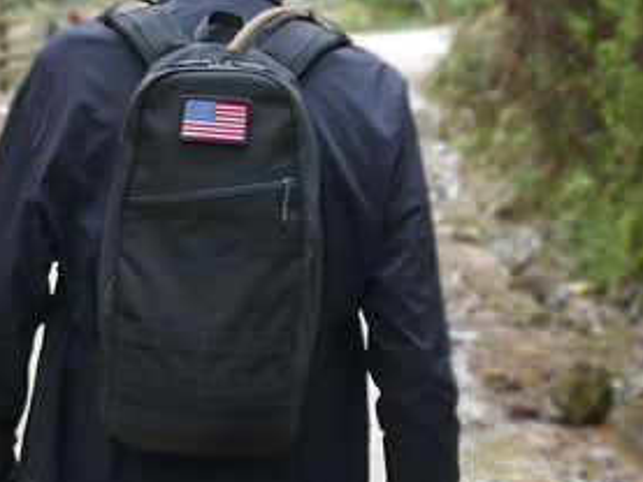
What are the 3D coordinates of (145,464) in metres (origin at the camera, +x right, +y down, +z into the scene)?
(-0.23, 0.29, 2.92)

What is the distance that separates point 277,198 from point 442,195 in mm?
9483

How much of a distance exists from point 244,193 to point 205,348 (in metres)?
0.20

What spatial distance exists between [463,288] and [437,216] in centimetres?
146

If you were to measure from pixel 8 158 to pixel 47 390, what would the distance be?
0.31 metres

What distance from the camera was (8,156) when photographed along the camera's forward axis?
2.99 meters

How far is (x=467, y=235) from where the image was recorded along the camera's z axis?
1126 cm

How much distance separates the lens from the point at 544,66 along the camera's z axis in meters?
11.4

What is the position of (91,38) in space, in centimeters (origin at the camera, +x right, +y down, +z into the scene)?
(-30, -26, 295)

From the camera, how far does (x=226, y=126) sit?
2.77 meters

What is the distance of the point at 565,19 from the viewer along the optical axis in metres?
10.8

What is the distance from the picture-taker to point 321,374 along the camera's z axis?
2976mm

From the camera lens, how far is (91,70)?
9.57 feet

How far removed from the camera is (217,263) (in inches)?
110

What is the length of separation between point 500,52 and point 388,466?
9.94m

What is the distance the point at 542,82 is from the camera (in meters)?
11.5

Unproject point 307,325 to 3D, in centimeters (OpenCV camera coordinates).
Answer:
(-2, 11, 282)
